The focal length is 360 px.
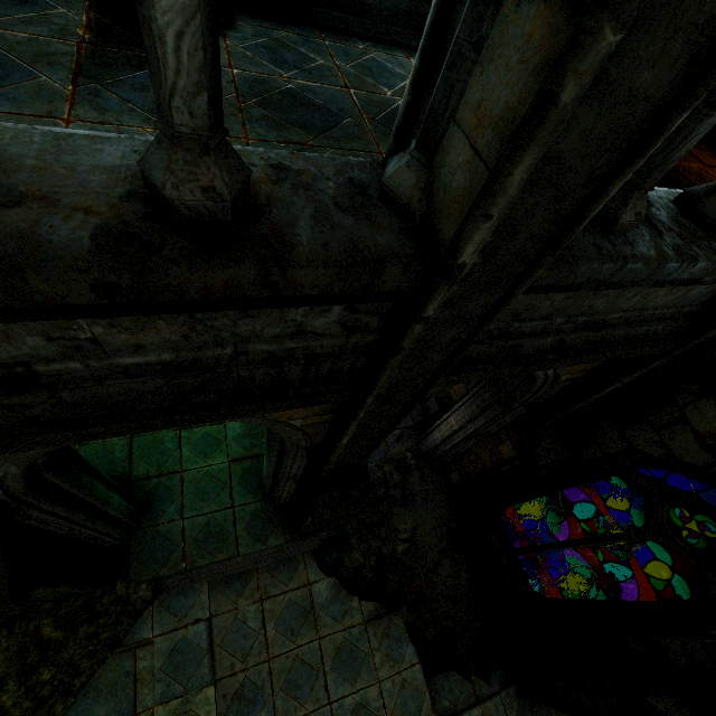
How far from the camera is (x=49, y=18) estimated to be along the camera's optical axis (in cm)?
355

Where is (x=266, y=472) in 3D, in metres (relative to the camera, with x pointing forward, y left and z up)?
(5.21, 1.33, -1.67)

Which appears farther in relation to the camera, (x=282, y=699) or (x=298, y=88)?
(x=282, y=699)

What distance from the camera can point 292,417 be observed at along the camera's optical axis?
298 centimetres

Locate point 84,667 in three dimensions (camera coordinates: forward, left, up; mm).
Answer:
(4930, 3767, -4260)

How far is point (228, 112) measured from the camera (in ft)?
11.4

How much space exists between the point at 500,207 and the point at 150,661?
7.24m

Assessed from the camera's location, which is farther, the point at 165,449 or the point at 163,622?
the point at 165,449

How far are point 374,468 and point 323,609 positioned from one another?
2545 mm

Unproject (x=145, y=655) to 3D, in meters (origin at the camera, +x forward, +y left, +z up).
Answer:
(5.22, 3.09, -4.33)

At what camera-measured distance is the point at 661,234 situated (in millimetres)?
2203

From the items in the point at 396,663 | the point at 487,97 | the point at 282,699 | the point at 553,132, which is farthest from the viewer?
the point at 396,663

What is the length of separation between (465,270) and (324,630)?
6691mm

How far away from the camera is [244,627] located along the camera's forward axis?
568 centimetres

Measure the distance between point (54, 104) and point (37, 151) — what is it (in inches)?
97.0

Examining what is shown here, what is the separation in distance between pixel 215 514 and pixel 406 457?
3.83 meters

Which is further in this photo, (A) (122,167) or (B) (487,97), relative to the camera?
(A) (122,167)

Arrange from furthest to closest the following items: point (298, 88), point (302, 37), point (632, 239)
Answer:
point (302, 37) → point (298, 88) → point (632, 239)

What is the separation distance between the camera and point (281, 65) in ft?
14.1

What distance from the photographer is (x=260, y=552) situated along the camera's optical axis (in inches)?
241

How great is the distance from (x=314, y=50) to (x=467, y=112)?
4.89 m

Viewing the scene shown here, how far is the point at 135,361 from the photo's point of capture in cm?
169

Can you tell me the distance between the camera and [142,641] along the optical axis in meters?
5.29
